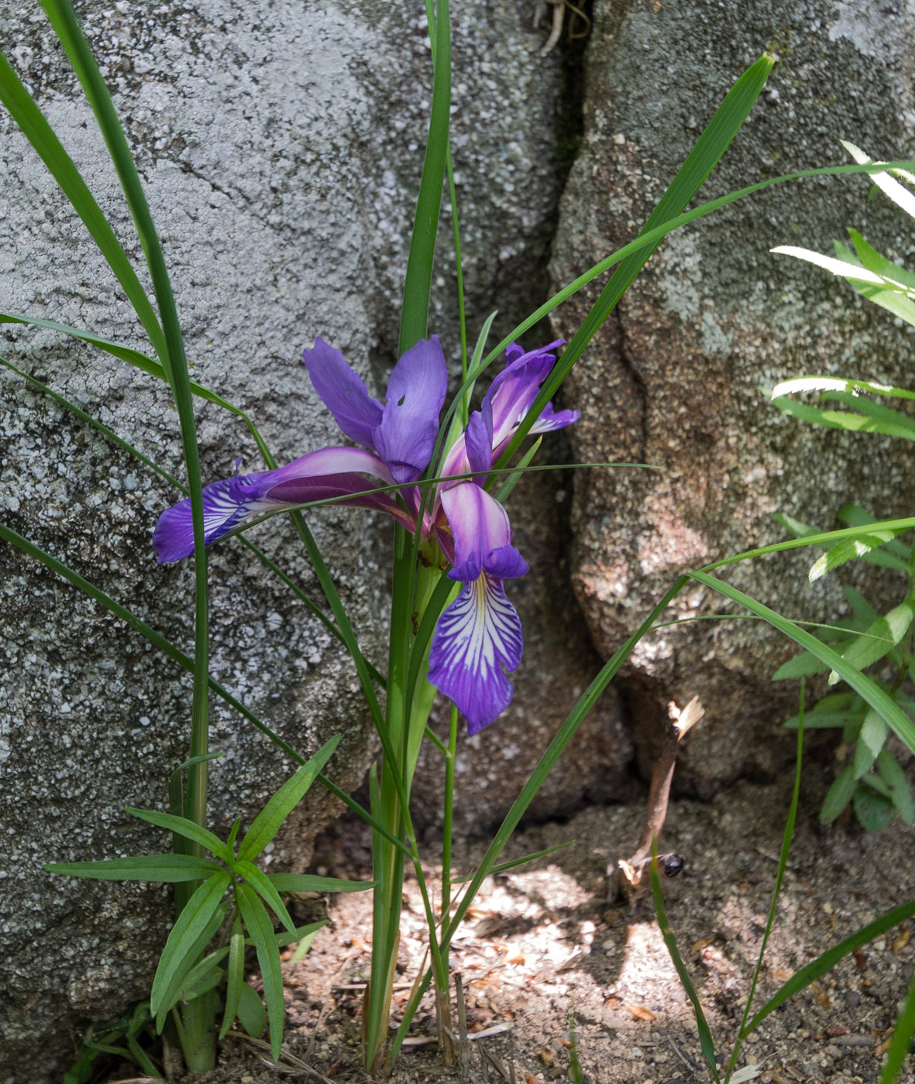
Prompt: What's the actual width across the leafy plant at (223, 910)?
Response: 6.0 centimeters

Prompt: Estimate the distance from the camera to the leafy plant at (223, 910).
Response: 21.7 centimeters

Prompt: Tell me if the purple iris flower is wider than 3.2 centimeters. Reply YES or NO.
Response: YES

Prompt: the depth at the purple iris flower?
Response: 21.0 centimeters

Prompt: Where along the depth axis is the long green leaf at (658, 218), counting from the camera?
Response: 21.1 centimeters

